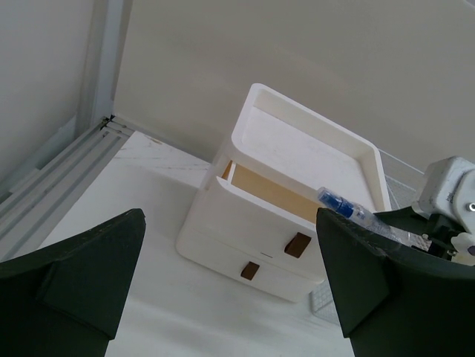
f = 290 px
sideways offset the bottle located at (352, 211) vs gripper 4.9 in right
What's the forward offset of the bottle located at (352, 211) from the fingertips along the tool axis? 3.4 in
